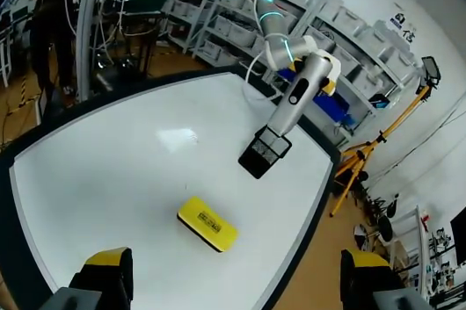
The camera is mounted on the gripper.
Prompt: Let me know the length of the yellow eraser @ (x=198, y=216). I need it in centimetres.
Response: Somewhere around 10.8 centimetres.

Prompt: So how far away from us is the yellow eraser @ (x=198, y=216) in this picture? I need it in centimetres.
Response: Around 31.2 centimetres.

